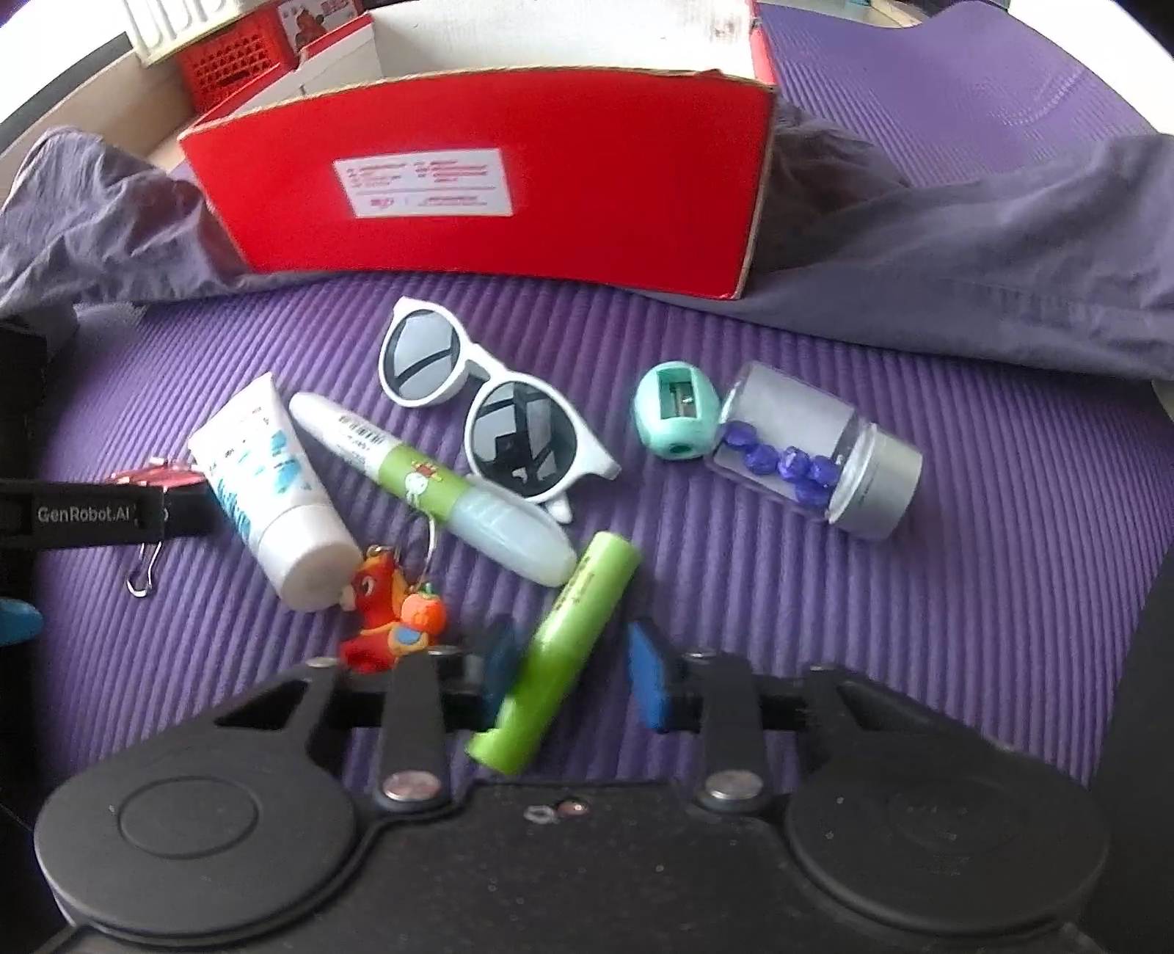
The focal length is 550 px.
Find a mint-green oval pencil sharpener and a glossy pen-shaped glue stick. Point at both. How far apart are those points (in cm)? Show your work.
Mint-green oval pencil sharpener: at (672, 414), depth ≈ 19.1 cm
Glossy pen-shaped glue stick: at (434, 487), depth ≈ 18.1 cm
Difference in the image plane ≈ 8.6 cm
Depth difference = 19.1 - 18.1 = 1.0 cm
Straight-line distance = sqrt(difference in the image plane^2 + depth difference^2) = sqrt(8.6^2 + 1.0^2) = 8.7 cm
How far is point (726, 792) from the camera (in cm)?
5.5
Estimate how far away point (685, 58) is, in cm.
27.5
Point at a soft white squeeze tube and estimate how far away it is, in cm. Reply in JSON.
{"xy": [268, 483], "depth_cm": 17.6}
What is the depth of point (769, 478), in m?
0.19
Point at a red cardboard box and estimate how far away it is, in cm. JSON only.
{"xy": [483, 183], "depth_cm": 19.5}
